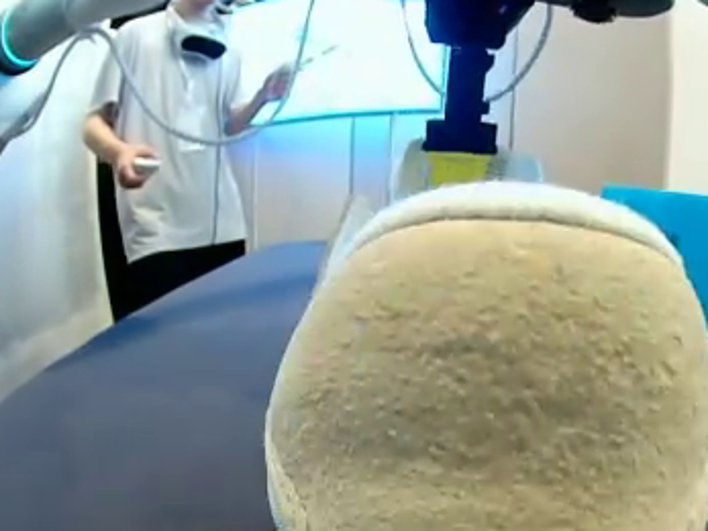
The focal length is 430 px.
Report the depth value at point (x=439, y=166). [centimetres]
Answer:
22.8
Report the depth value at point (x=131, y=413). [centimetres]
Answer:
25.4
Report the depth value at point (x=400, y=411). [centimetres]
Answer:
5.4
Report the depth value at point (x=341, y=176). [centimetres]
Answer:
197.9
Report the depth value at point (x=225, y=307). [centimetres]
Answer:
48.4
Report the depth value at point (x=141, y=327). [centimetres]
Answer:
44.0
